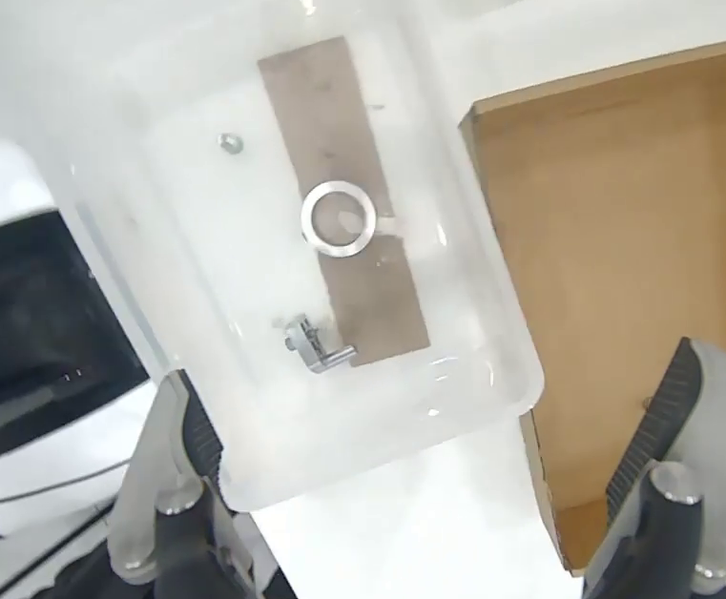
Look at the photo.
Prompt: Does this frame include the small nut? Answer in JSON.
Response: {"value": true}

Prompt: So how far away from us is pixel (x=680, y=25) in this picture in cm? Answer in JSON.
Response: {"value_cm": 29}

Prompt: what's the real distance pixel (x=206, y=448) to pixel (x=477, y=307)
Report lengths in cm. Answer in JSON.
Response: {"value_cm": 26}

